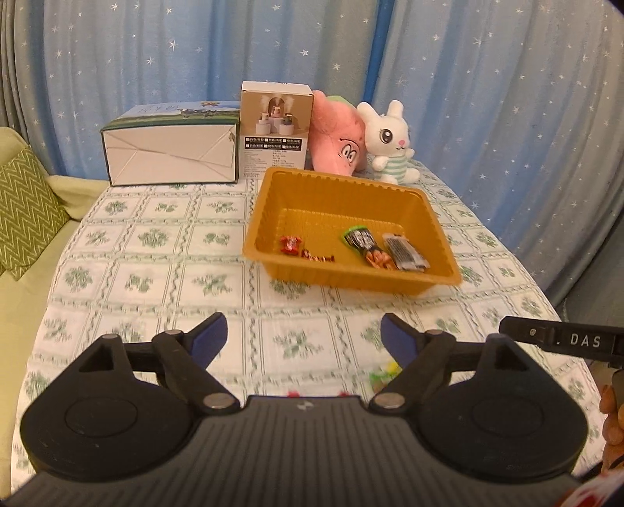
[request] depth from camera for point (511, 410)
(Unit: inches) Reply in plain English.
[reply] Roughly 1.8in.
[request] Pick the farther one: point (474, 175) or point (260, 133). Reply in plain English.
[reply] Point (474, 175) is the farther one.
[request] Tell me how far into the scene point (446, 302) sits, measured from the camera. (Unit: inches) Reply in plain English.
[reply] It's about 14.7in away.
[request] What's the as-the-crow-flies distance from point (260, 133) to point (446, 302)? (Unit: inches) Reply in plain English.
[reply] Looks like 16.7in.
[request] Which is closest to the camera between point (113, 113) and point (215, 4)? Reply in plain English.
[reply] Point (215, 4).
